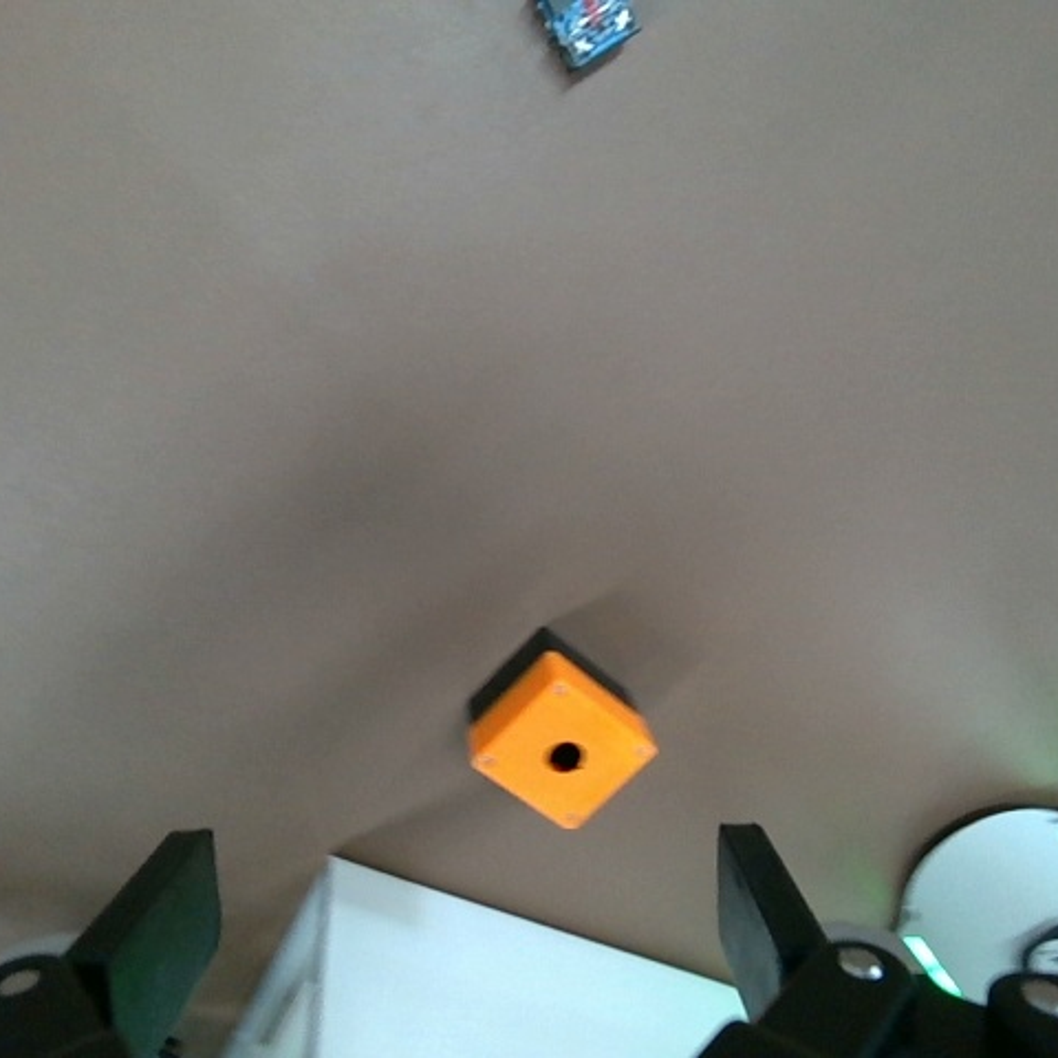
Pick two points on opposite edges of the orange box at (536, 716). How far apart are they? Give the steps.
Physical size ≈ 9.7 cm
Endpoints: (495, 675), (613, 793)
Size in the image = √((613 - 495)² + (793 - 675)²) = 167 px
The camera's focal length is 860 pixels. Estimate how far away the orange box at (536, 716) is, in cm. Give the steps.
Depth = focal length × physical size / size in the image = 860 × 9.7 / 167 = 50.0 cm
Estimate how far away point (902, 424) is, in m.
0.493
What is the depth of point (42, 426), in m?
0.436
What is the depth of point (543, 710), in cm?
46.4
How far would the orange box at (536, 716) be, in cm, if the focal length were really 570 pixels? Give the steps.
Depth = focal length × physical size / size in the image = 570 × 9.7 / 167 = 33.1 cm
